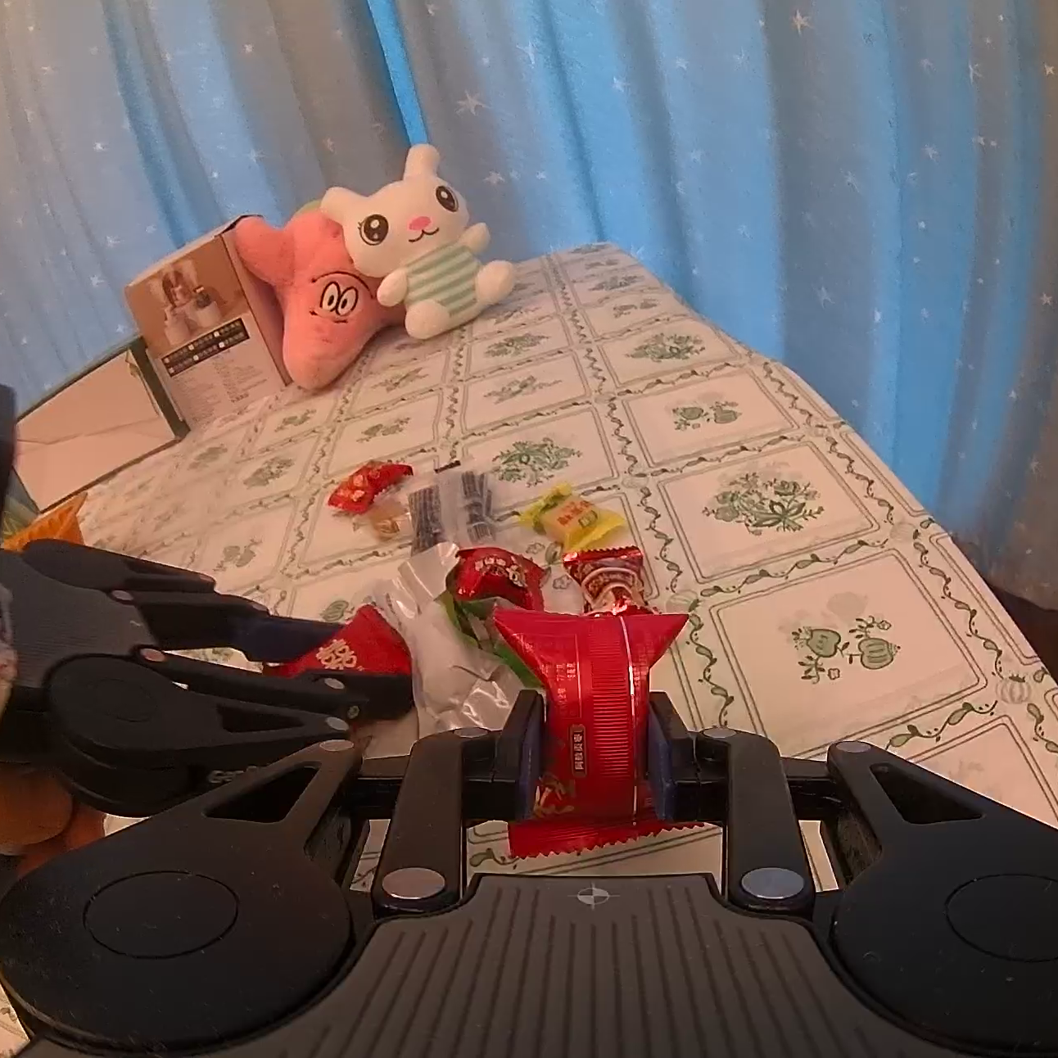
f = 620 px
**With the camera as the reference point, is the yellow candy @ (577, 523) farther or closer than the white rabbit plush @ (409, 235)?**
closer

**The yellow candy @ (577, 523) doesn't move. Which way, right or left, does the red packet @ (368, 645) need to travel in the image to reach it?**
right

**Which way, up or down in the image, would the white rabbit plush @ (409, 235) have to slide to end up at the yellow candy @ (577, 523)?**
down

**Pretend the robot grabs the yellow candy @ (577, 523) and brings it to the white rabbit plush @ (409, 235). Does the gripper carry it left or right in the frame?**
left

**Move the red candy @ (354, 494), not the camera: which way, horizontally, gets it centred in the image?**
right

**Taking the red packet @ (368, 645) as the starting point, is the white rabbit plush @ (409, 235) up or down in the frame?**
up

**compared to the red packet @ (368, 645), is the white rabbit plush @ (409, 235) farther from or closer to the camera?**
farther

